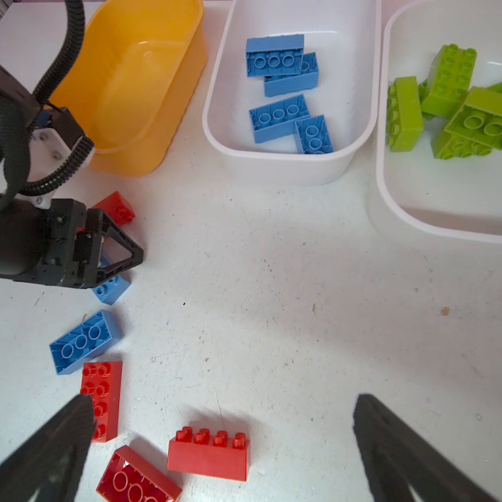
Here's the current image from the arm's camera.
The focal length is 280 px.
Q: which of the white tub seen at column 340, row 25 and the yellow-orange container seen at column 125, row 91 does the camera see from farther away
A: The yellow-orange container
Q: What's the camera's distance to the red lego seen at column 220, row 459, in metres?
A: 0.217 m
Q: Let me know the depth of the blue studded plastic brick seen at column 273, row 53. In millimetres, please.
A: 316 mm
